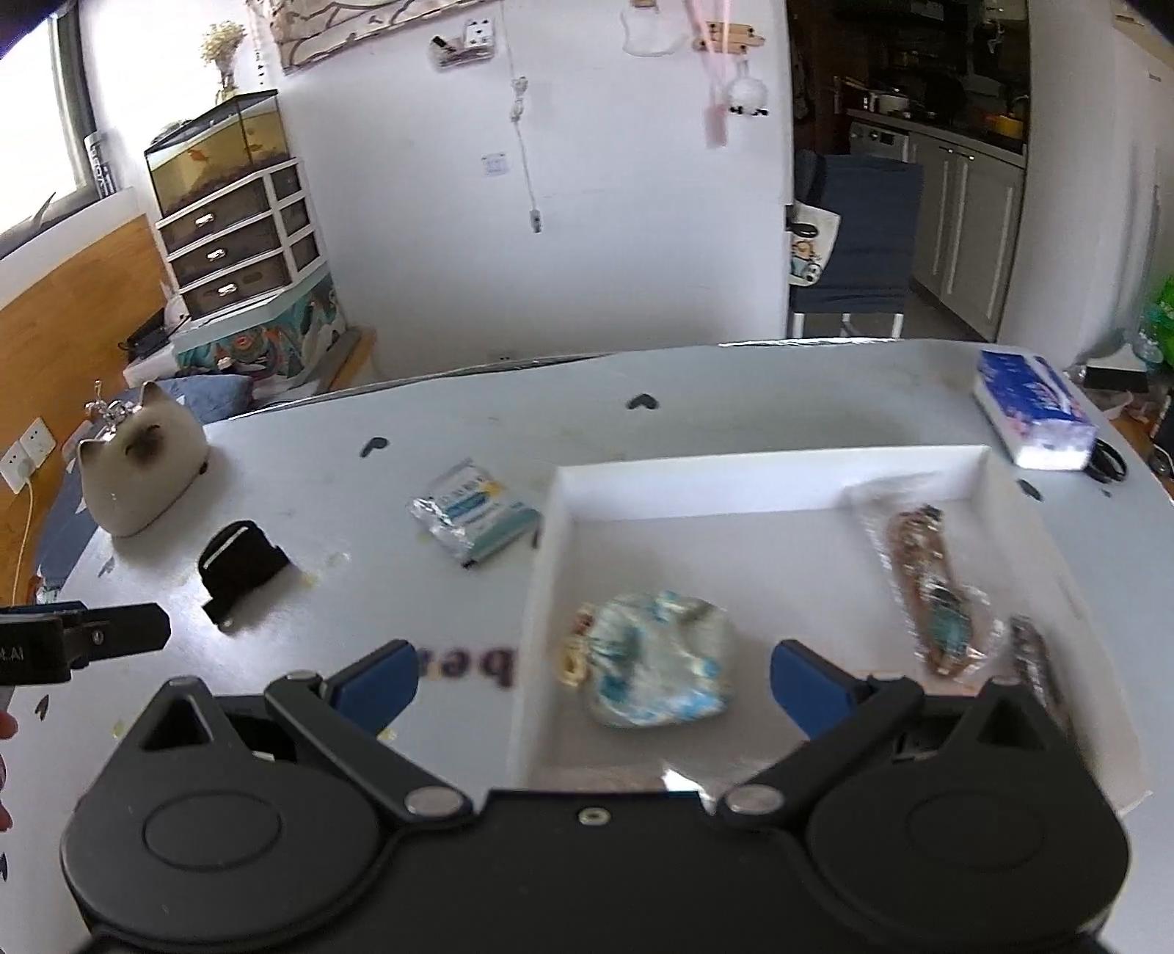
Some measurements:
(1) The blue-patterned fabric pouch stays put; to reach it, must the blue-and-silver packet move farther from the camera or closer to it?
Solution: closer
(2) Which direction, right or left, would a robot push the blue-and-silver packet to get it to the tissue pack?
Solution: right
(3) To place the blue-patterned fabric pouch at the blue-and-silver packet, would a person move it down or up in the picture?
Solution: up
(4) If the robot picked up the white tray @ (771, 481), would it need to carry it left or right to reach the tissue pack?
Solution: right
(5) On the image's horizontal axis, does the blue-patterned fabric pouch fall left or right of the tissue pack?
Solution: left
